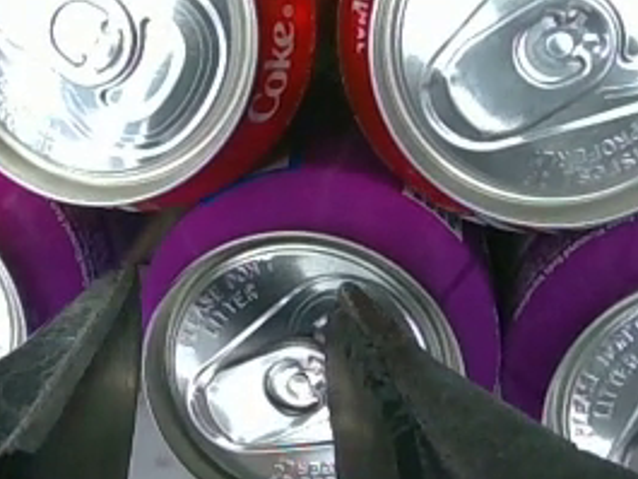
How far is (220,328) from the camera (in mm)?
153

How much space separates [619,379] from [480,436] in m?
0.072

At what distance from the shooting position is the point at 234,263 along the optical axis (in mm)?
150

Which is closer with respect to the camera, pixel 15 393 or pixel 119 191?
pixel 15 393

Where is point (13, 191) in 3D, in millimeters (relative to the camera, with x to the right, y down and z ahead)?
(-54, -8, 162)

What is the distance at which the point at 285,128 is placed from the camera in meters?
0.153

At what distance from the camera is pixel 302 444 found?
159 millimetres

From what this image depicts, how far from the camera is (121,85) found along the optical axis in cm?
14.4

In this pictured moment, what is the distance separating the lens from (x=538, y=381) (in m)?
0.157

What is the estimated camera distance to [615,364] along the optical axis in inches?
5.94

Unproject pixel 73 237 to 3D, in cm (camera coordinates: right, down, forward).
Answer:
(-4.4, 0.0, 16.6)

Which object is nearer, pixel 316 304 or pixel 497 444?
pixel 497 444

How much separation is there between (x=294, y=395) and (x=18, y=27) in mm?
74

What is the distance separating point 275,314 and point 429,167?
3.3 cm

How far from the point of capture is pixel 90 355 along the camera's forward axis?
0.107 m

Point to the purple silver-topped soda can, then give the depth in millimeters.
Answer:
(253, 371), 155 millimeters

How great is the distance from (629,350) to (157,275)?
0.075 m
